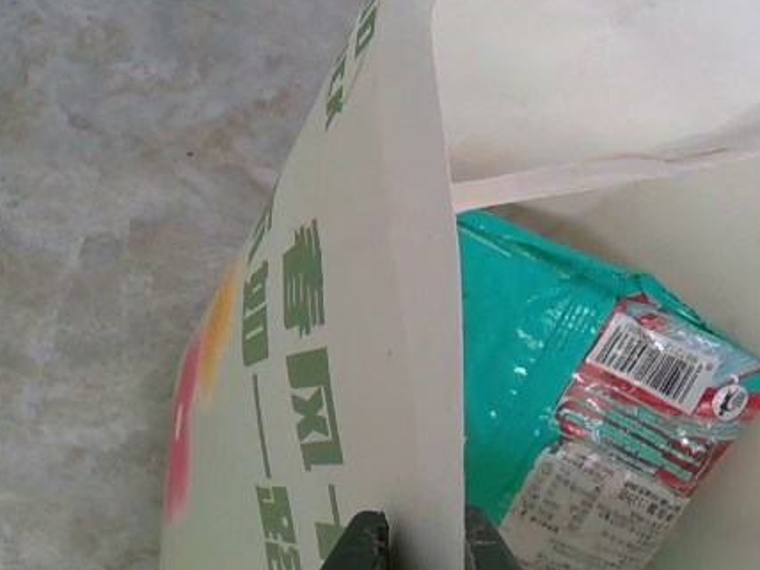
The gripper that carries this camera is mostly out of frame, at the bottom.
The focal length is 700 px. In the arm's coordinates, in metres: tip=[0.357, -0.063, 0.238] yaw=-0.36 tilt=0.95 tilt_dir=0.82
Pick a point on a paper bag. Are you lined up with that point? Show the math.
Paper bag: at (695, 105)
Going straight down, the gripper lands at: (159, 562)
Error right in the picture ≈ 0.099 m
Error up in the picture ≈ 0.120 m
Picture right, in the arm's axes = (cos(yaw), sin(yaw)) = (cos(-0.36), sin(-0.36)) = (0.936, -0.352)
Picture up, in the arm's axes = (-sin(yaw), cos(yaw)) = (0.352, 0.936)
Move = error right × picture right + error up × picture up = 0.099 × (0.936, -0.352) + 0.120 × (0.352, 0.936) = (0.135, 0.077) m
Goal = tip + move = (0.357, -0.063) + (0.135, 0.077) = (0.492, 0.014) m
Distance to move = √(0.135² + 0.077²) = 0.155 m
Lined up (within 0.02 m)? 0.155 ≥ 0.02, so no
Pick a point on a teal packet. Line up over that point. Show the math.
Teal packet: at (609, 398)
Going straight down, the gripper lands at: (159, 562)
Error right in the picture ≈ 0.101 m
Error up in the picture ≈ 0.046 m
Picture right, in the arm's axes = (cos(yaw), sin(yaw)) = (cos(-0.36), sin(-0.36)) = (0.936, -0.352)
Picture up, in the arm's axes = (-sin(yaw), cos(yaw)) = (0.352, 0.936)
Move = error right × picture right + error up × picture up = 0.101 × (0.936, -0.352) + 0.046 × (0.352, 0.936) = (0.111, 0.008) m
Goal = tip + move = (0.357, -0.063) + (0.111, 0.008) = (0.468, -0.055) m
Distance to move = √(0.111² + 0.008²) = 0.111 m
Lined up before moving (within 0.02 m)? 0.111 ≥ 0.02, so no
